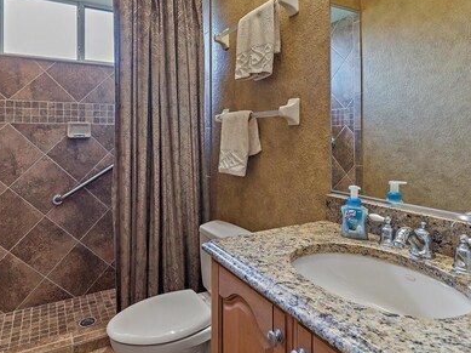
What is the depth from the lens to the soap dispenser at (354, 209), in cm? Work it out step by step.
Edges: (354, 185), (354, 238)
Physical size parallel to the image plane ≈ 17.4 cm
Size in the image = 238 − 185 = 53 px
Focal length ≈ 310 px
Distance = focal length × physical size ÷ size in the image = 310 × 17.4 ÷ 53 = 101.8 cm
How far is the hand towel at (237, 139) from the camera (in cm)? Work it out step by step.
Edges: (241, 110), (238, 176)
Physical size parallel to the image plane ≈ 34.9 cm
Size in the image = √((241 − 238)² + (176 − 110)²) = 66 px
Distance = focal length × physical size ÷ size in the image = 310 × 34.9 ÷ 66 = 163.9 cm
